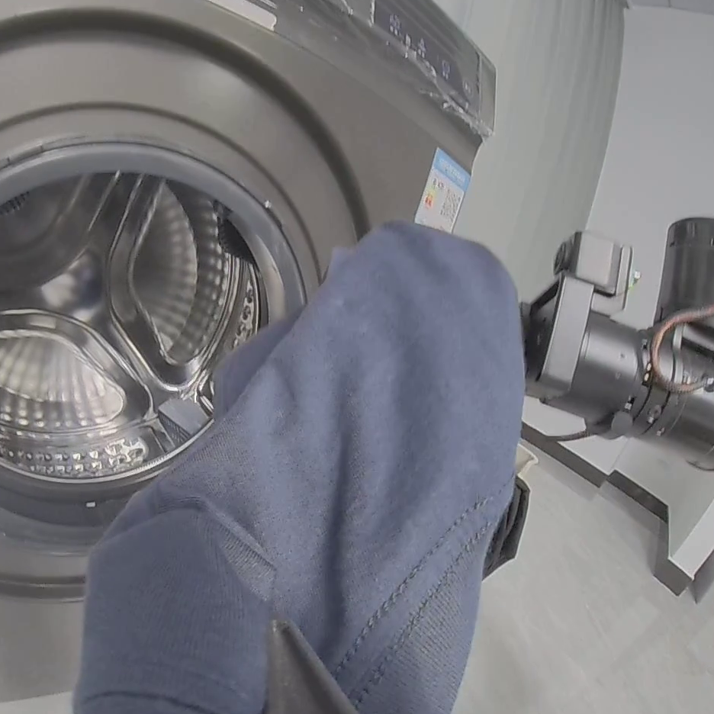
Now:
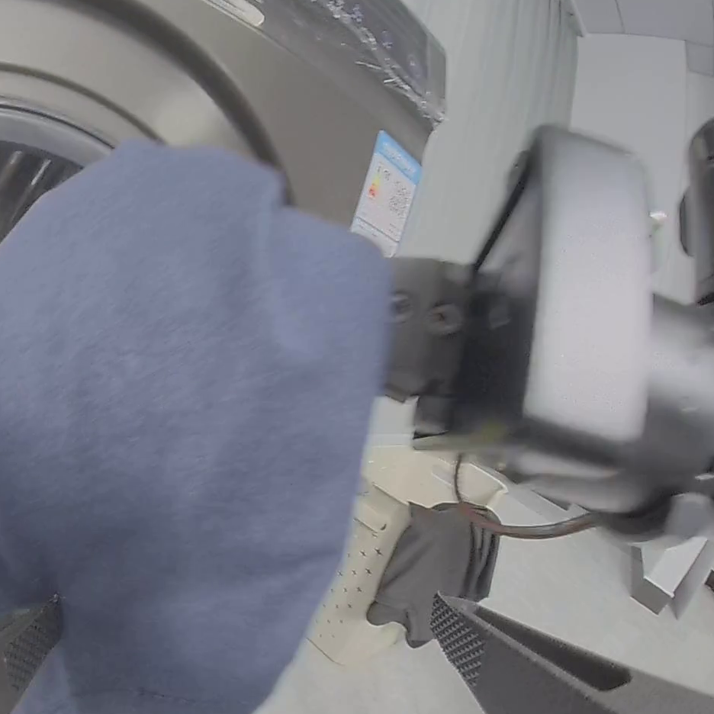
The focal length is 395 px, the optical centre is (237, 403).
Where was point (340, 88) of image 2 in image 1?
[405, 116]
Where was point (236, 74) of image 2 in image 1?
[324, 112]
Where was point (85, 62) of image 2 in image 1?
[205, 105]
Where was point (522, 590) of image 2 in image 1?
[549, 559]
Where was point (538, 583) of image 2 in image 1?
[564, 554]
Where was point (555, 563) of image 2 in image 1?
[582, 538]
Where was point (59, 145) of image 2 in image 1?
[189, 176]
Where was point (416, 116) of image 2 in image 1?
[467, 134]
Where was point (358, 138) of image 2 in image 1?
[421, 158]
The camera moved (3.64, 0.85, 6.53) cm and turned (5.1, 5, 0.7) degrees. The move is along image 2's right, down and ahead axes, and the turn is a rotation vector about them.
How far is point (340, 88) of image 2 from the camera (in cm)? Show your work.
Same point in image 1: (405, 116)
Lens distortion: too large to triangulate
Depth: about 22.0 cm
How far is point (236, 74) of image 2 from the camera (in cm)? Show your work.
Same point in image 1: (324, 112)
Lens distortion: too large to triangulate
Depth: about 18.4 cm
